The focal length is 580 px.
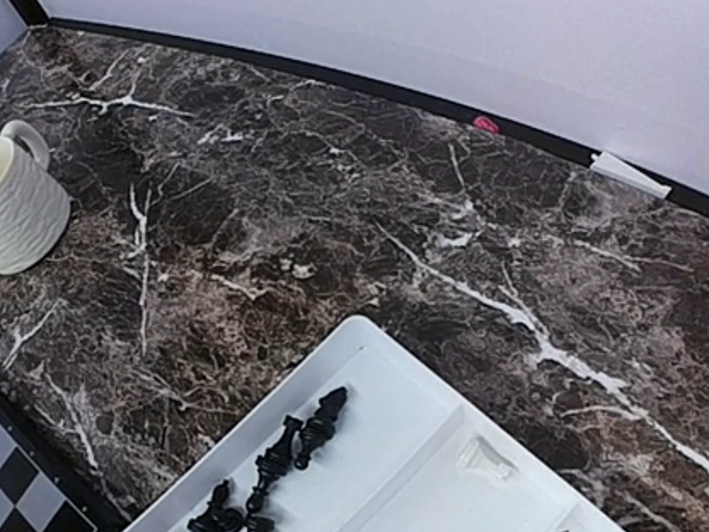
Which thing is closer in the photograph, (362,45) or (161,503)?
(161,503)

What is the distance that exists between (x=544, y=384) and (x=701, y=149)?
0.682 feet

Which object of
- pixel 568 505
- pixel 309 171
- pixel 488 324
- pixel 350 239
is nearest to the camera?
pixel 568 505

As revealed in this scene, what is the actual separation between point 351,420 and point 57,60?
60.8cm

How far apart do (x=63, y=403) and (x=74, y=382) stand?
0.017m

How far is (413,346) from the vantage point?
35.4cm

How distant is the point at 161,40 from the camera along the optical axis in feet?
2.059

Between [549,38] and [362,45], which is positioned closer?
[549,38]

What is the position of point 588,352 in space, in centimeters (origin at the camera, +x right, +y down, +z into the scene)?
(14.1, 5.0, 33.0)

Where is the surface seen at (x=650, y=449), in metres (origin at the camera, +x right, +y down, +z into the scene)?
(0.169, 0.101, 0.291)

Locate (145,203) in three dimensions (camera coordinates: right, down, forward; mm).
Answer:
(-174, -53, 467)

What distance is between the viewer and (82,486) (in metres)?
0.324

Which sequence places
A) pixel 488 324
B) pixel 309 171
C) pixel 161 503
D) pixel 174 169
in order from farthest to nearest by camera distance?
pixel 174 169, pixel 309 171, pixel 488 324, pixel 161 503

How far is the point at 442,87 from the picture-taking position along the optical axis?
0.477 meters

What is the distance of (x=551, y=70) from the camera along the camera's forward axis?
397 mm

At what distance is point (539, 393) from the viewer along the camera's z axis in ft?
1.061

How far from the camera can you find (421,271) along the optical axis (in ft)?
1.251

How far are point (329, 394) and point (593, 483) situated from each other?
0.529 ft

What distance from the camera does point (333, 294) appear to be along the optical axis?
0.385 metres

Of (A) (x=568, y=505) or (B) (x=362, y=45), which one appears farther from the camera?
(B) (x=362, y=45)

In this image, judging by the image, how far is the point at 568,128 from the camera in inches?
17.00

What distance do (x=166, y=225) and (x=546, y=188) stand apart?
0.291 metres

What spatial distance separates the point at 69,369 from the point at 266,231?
18.2 cm
